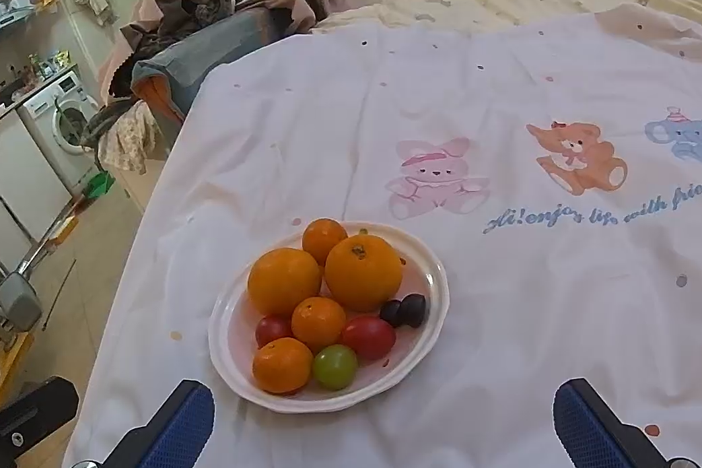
If the camera were level and pointing due south, would the plate at (233, 320) be toward the east or west?
East.
Viewed in portrait after an anticlockwise quarter-turn, does the plate at (233, 320) lie toward the bottom or top?
Bottom.
